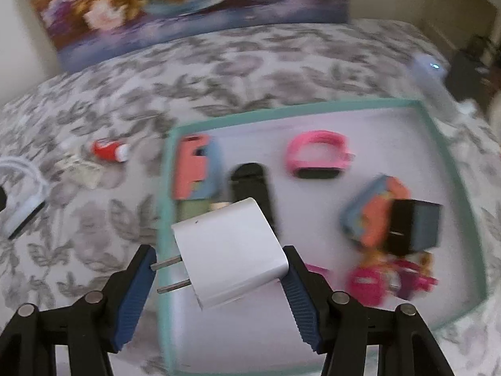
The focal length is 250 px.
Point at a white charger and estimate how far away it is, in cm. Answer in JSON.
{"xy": [230, 251], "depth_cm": 10.4}
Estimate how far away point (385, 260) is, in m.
0.147
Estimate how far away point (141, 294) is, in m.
0.093
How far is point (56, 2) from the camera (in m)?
0.311
